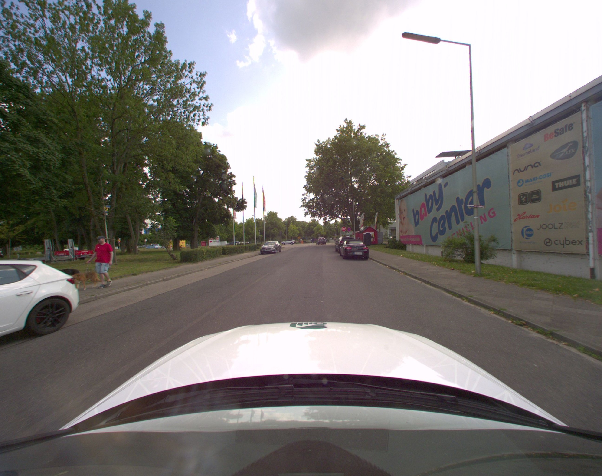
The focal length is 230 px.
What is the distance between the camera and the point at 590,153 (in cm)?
916

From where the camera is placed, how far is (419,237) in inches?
995

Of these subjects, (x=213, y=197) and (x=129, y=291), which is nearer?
(x=129, y=291)

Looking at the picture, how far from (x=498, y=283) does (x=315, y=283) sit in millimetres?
5504

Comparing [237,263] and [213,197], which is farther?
[213,197]

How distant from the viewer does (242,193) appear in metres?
40.7

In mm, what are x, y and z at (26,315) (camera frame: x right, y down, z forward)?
(-4733, 1315, 3828)

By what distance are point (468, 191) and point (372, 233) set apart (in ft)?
69.5

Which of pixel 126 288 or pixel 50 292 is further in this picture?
pixel 126 288

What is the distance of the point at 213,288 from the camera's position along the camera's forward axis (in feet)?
24.5

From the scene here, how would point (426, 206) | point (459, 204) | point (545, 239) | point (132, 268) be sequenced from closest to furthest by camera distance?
point (545, 239), point (132, 268), point (459, 204), point (426, 206)

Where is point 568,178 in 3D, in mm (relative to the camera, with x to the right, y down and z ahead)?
(11734, -2569, 10046)

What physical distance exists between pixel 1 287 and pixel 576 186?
17.9 metres

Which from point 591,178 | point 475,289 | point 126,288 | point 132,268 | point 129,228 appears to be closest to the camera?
point 475,289

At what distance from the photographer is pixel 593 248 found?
9210 millimetres

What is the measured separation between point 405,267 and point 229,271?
28.7 ft

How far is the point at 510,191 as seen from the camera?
520 inches

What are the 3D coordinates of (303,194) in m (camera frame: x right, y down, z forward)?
(-0.38, -9.11, 48.90)

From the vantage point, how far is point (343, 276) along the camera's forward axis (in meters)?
8.83

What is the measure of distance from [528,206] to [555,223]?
5.45ft

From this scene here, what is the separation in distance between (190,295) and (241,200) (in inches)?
1141

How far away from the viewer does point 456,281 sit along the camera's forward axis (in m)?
7.26

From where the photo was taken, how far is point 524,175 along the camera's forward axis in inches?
477
